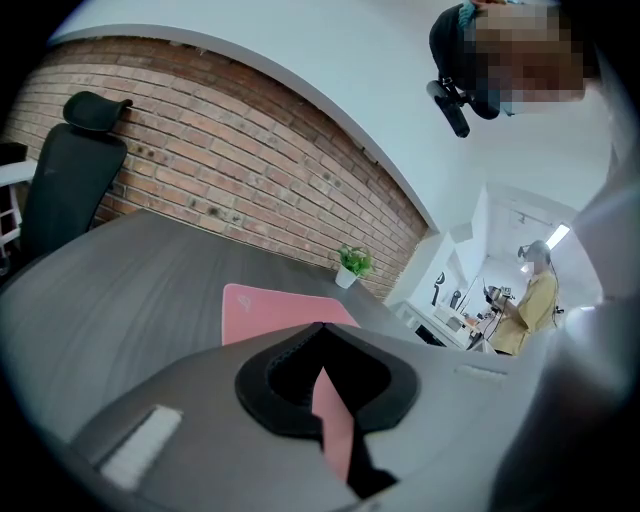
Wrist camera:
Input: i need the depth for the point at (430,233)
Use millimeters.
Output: Around 1231mm.
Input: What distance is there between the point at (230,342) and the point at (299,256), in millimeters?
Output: Around 587mm.
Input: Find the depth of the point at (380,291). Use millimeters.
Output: Around 1285mm.
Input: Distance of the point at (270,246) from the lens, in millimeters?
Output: Around 691mm.
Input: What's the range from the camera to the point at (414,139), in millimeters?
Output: Around 631mm.
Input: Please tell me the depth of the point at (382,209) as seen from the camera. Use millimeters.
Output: Around 909mm.
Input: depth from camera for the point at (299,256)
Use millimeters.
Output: Around 783mm.
